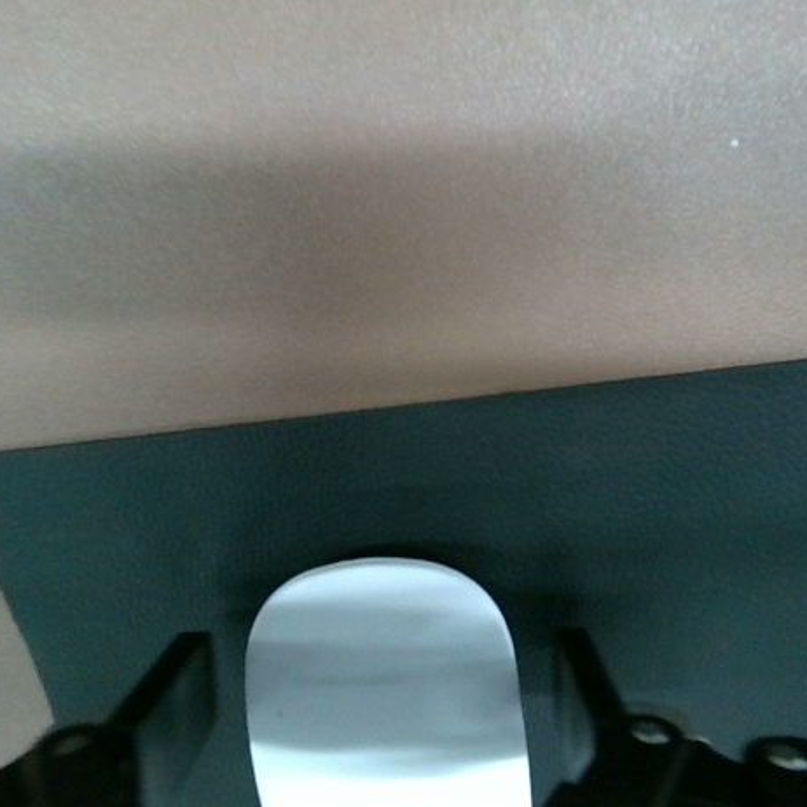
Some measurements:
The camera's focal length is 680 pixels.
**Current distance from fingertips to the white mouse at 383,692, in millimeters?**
12

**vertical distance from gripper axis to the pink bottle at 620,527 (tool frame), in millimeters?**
Pink bottle not visible.

